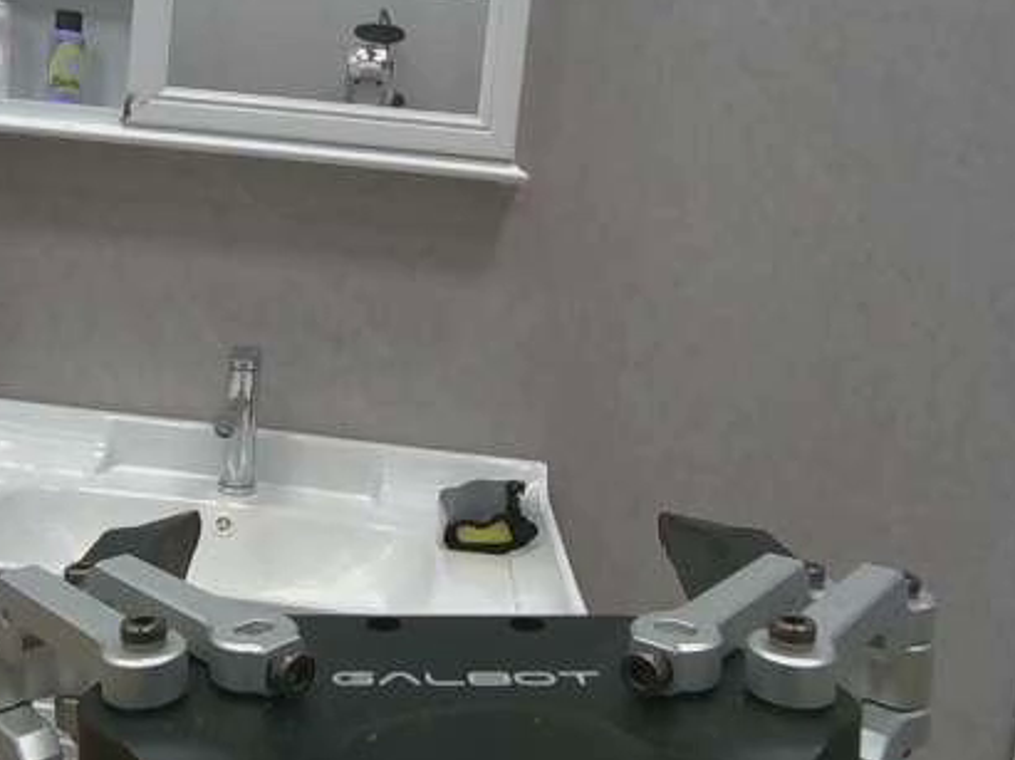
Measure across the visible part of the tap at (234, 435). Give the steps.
Real span ~ 19.3 cm
Edges: (231, 494), (240, 348)
Apparent span = sqrt((240 - 231)**2 + (494 - 348)**2) = 146 px
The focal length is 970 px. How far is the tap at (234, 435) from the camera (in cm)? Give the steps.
Distance = focal length * real span / apparent span = 970 * 19.3 / 146 = 128.2 cm
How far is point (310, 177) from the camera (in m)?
1.28
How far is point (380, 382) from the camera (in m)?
1.30
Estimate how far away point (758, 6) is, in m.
1.23
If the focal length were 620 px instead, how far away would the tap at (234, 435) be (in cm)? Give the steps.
Distance = focal length * real span / apparent span = 620 * 19.3 / 146 = 82.0 cm
